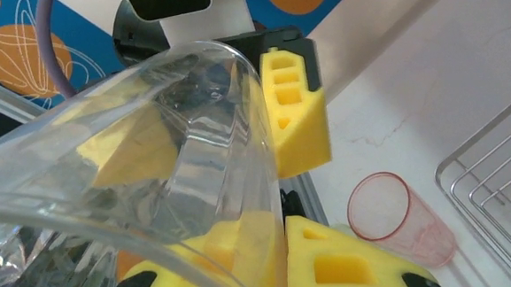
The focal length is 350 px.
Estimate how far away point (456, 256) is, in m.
0.439
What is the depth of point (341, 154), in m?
0.689
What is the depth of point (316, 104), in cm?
13.6
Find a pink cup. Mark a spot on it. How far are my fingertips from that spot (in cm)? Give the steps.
Where the fingertips would meet: at (277, 232), depth: about 9.4 cm
Pink cup: at (390, 216), depth: about 38.3 cm
Ahead = object depth - fingertip depth = 38.3 - 9.4 = 28.9 cm
Right of the fingertips: about 12.8 cm
Down from the fingertips: about 8.6 cm
Distance = sqrt(ahead^2 + right^2 + down^2) = sqrt(28.9^2 + 12.8^2 + 8.6^2) = 32.8 cm
